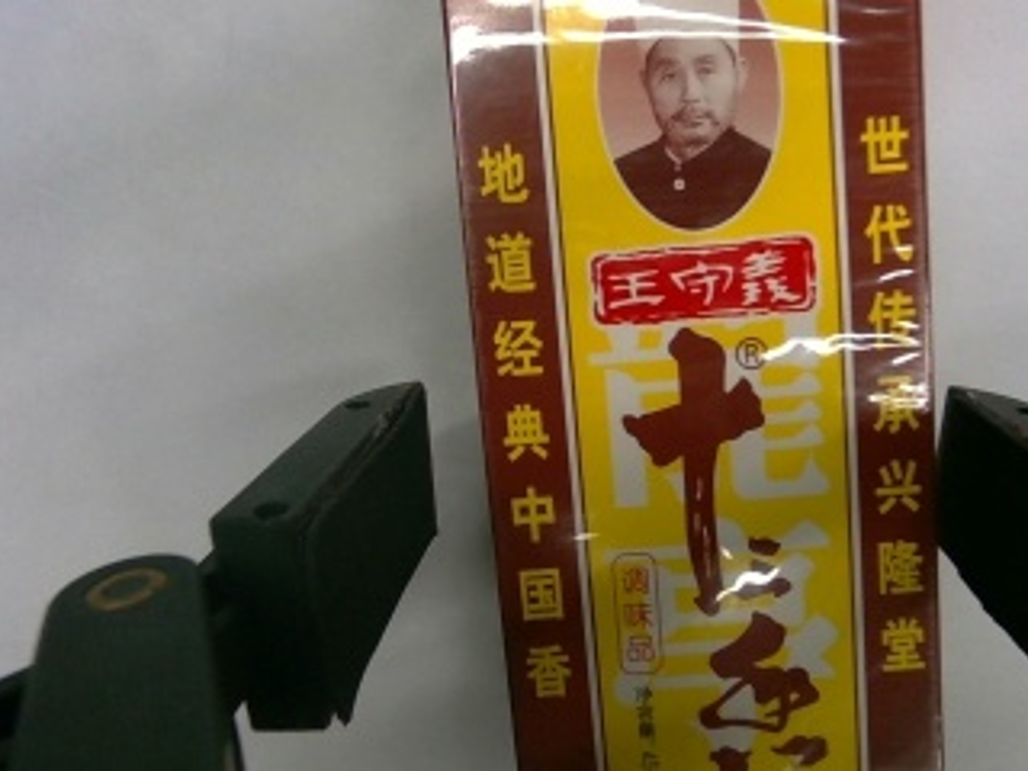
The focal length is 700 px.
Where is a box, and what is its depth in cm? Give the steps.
Location: (689, 133)
Edges: (479, 392), (929, 377)
Apparent size = sqrt((929 - 479)^2 + (392 - 377)^2) = 450 px
Physical size ≈ 4.9 cm
Distance from the camera = focal length * physical size / apparent size = 700 * 4.9 / 450 = 7.6 cm
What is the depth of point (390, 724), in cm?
12.4
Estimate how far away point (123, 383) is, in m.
0.117
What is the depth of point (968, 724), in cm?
12.3
